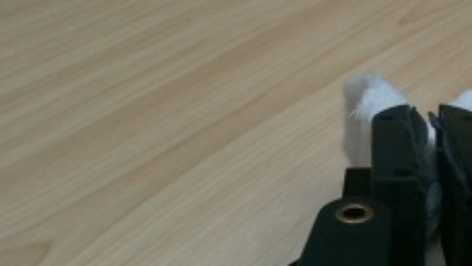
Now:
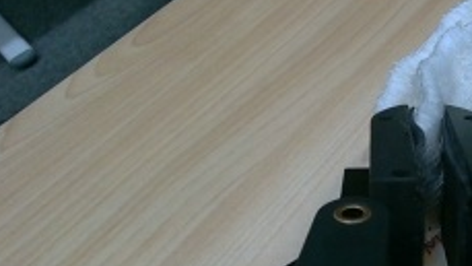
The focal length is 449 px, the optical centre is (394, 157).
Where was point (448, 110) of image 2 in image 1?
moved
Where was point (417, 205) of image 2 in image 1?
on the gripper
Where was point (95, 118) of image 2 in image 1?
out of view
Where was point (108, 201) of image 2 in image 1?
[150, 17]
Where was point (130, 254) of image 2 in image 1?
[168, 58]
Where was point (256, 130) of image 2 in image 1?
out of view
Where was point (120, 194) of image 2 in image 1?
[162, 14]
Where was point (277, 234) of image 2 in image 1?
[313, 63]
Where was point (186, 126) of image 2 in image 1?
out of view
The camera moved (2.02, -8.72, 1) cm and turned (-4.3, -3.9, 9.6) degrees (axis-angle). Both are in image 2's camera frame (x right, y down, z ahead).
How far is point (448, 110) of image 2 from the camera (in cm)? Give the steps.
Same point in image 1: it moved, so can't triangulate
Depth by eye: about 10.0 cm
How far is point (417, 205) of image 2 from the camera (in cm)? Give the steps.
Same point in image 1: it moves with the camera, so can't triangulate
Depth by eye: about 8.1 cm
